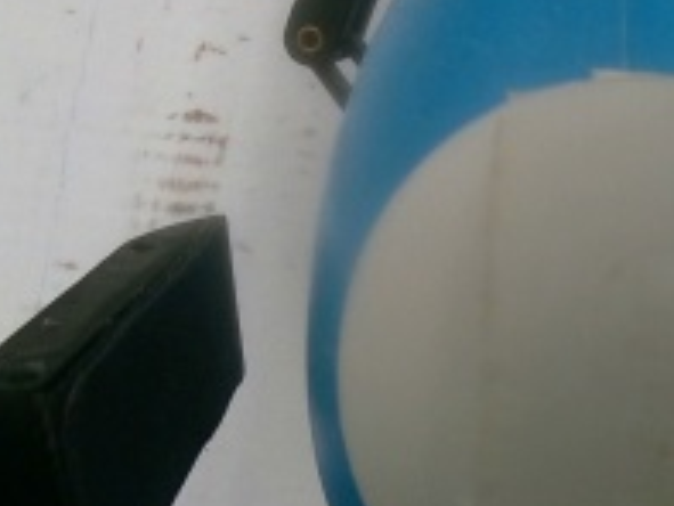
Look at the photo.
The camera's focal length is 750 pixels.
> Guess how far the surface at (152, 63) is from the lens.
381 mm.
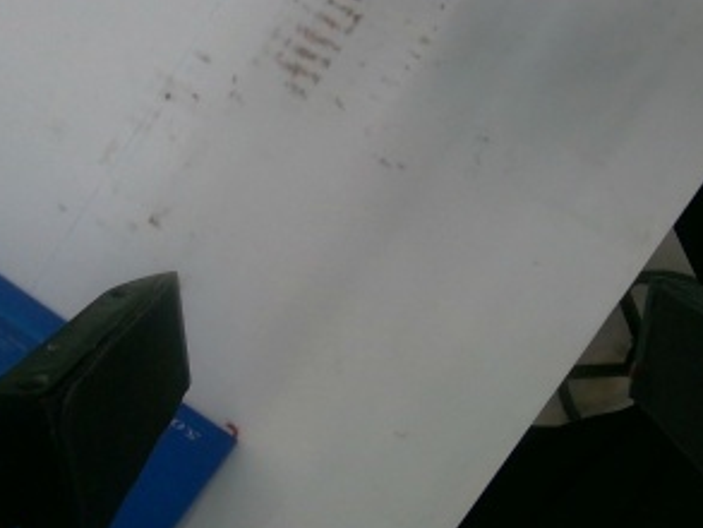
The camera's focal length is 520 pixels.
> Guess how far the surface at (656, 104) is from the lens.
306 mm.
